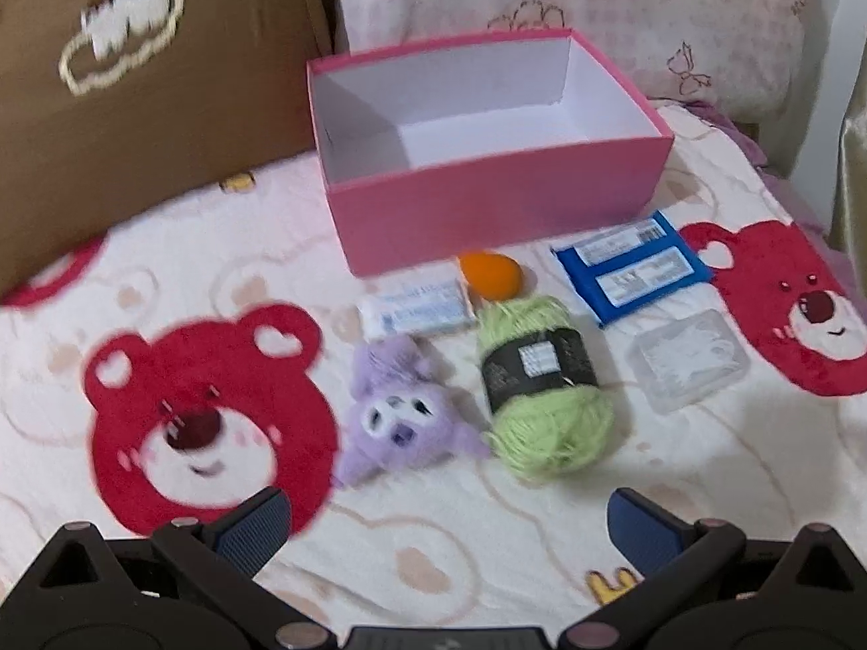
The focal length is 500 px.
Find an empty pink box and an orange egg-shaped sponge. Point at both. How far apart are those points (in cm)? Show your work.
Empty pink box: pixel (493, 200), depth ≈ 36.4 cm
Orange egg-shaped sponge: pixel (493, 273), depth ≈ 37.8 cm
Offset across the image ≈ 5.6 cm
Depth offset = 37.8 − 36.4 = 1.4 cm
Distance = √(offset across the image² + depth offset²) = √(5.6² + 1.4²) = 5.8 cm
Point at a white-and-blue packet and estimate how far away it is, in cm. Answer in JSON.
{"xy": [416, 310], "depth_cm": 38.0}
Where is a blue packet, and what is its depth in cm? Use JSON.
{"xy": [632, 273], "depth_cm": 39.2}
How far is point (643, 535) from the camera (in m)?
0.115
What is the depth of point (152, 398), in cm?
37.0
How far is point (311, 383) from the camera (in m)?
0.375
